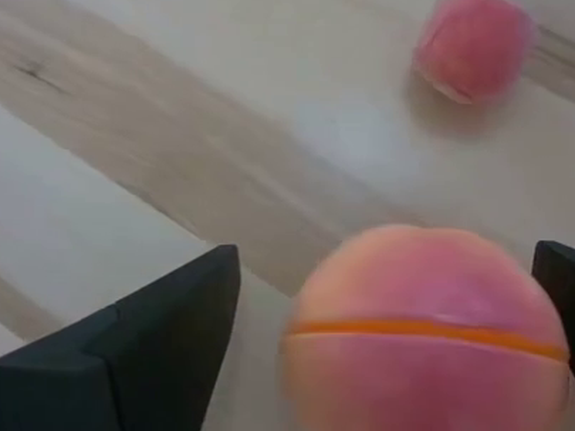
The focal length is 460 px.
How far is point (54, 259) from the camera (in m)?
0.12
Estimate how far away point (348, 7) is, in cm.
14.6
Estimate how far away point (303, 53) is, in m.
0.14
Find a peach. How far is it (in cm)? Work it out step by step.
Location: (426, 327)
Edges: (288, 330), (561, 330)
Apparent size = 561 - 288 = 273 px
Actual size ~ 4.7 cm
Distance = focal length * actual size / apparent size = 460 * 4.7 / 273 = 7.9 cm
